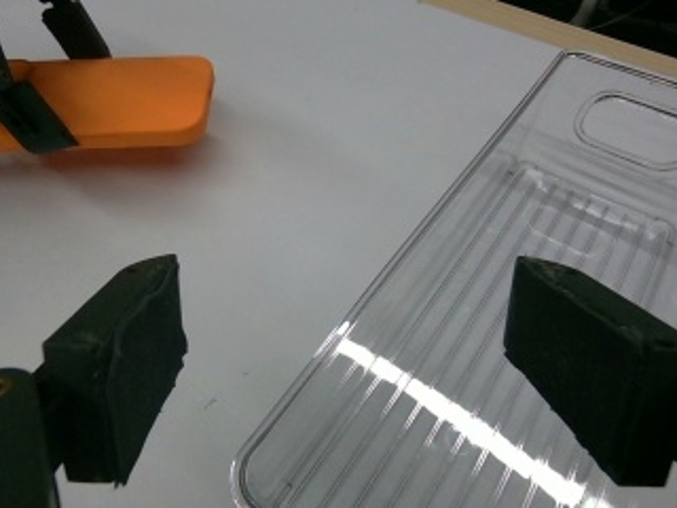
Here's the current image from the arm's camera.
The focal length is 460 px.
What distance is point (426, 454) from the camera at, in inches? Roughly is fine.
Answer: 7 in
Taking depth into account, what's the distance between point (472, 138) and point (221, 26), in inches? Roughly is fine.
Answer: 9 in
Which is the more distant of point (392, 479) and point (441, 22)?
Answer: point (441, 22)
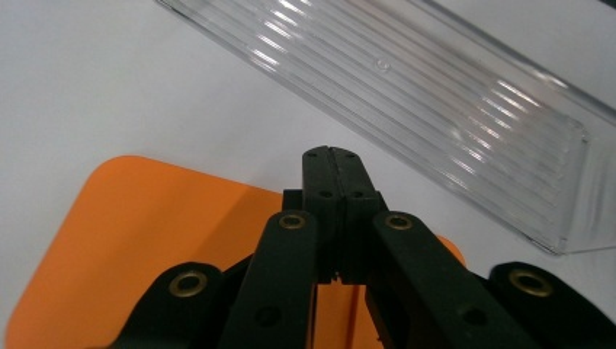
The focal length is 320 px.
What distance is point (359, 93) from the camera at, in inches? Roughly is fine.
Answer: 7 in
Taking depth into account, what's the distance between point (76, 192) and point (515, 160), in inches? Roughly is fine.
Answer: 8 in
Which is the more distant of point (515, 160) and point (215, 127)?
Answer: point (515, 160)
